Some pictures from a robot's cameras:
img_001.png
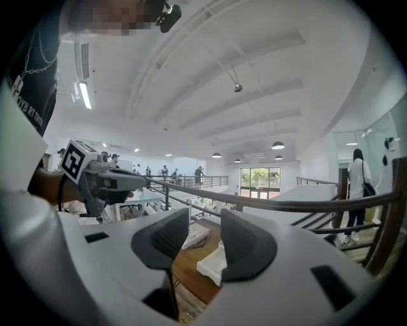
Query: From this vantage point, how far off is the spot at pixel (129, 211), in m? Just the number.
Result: 2.33
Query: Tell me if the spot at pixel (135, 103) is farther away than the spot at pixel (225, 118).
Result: No.
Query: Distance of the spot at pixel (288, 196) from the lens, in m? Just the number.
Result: 1.53
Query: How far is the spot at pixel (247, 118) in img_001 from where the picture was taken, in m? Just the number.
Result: 4.33
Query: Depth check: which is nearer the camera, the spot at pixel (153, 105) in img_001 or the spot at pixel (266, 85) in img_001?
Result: spot at pixel (266, 85) in img_001
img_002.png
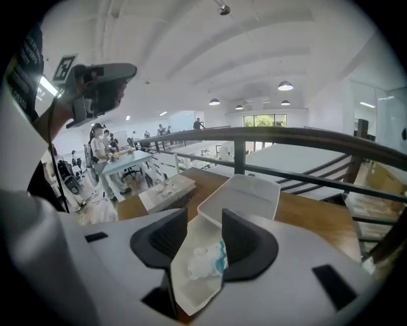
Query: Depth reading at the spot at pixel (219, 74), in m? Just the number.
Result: 3.79
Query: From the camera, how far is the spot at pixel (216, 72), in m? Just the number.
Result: 3.63
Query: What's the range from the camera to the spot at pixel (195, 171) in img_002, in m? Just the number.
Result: 0.77
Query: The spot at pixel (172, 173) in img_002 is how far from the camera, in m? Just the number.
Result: 0.97
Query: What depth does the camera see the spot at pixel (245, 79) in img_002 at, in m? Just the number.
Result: 4.04
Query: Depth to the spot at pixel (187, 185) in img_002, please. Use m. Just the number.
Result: 0.53
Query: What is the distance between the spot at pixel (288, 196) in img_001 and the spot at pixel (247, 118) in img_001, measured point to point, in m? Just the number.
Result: 4.04
